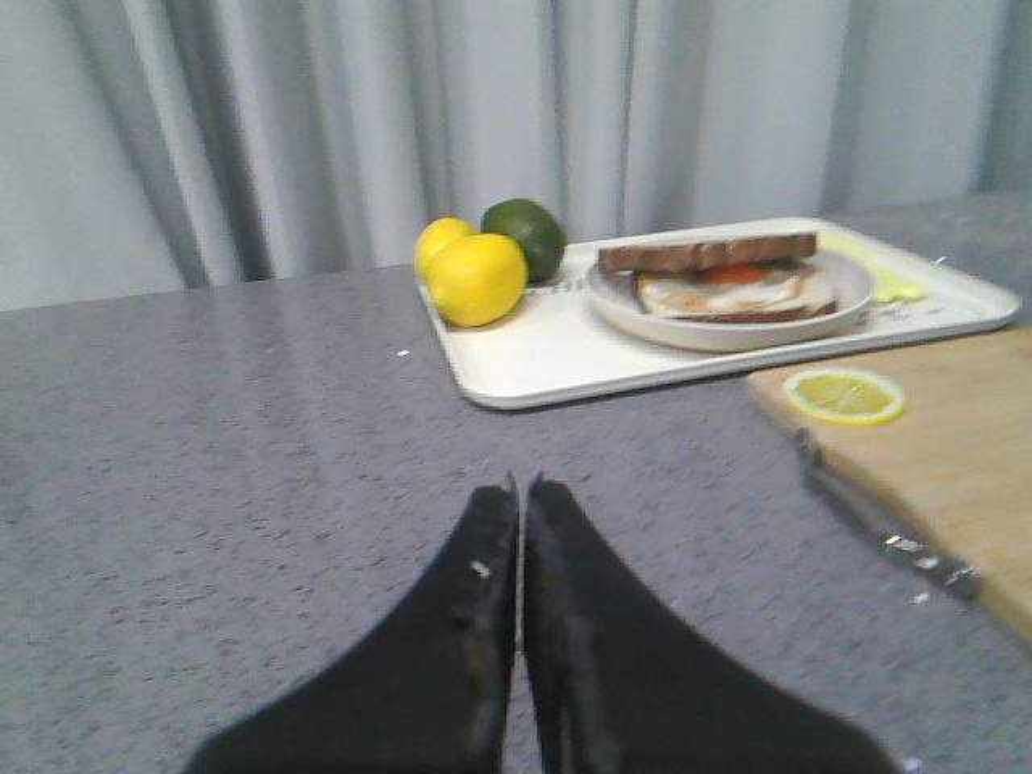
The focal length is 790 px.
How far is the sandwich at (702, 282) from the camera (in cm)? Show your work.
True size ≈ 13.9 cm
Edge pixels: (634, 288), (824, 274)
Size in the image = sqrt((824 - 634)^2 + (288 - 274)^2) = 191 px
Distance = focal length * true size / size in the image = 790 * 13.9 / 191 = 57.5 cm
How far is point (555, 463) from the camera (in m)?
0.403
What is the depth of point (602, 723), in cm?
6.2
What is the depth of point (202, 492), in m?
0.405
